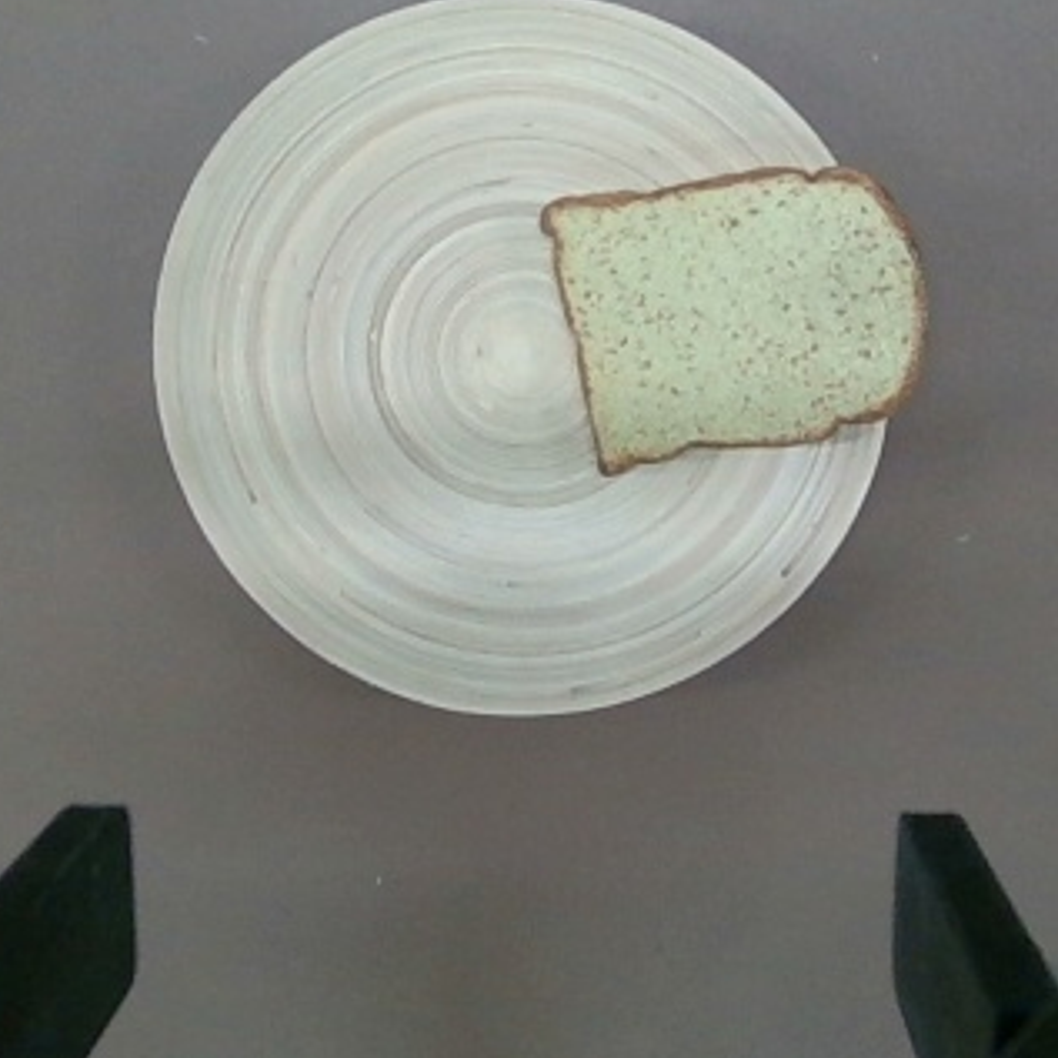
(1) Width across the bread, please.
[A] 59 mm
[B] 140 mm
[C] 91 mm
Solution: B
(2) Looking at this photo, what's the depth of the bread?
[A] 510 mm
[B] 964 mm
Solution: A
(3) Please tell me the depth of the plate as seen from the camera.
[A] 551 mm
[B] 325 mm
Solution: A
